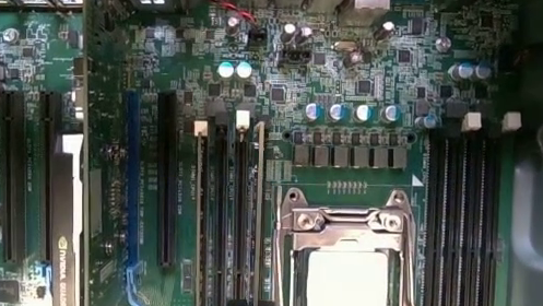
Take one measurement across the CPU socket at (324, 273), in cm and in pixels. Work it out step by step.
True span ≈ 7.5 cm
Opposite edges: (274, 273), (412, 273)
Span in pixels = 412 − 274 = 138 px
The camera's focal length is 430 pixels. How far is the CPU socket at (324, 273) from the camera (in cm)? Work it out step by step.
Depth = focal length × true span ÷ span in pixels = 430 × 7.5 ÷ 138 = 23.4 cm
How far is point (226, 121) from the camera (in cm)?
21.3
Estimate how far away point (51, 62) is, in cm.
22.7
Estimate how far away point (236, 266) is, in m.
0.23
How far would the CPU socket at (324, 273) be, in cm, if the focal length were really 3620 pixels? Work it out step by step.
Depth = focal length × true span ÷ span in pixels = 3620 × 7.5 ÷ 138 = 196.7 cm
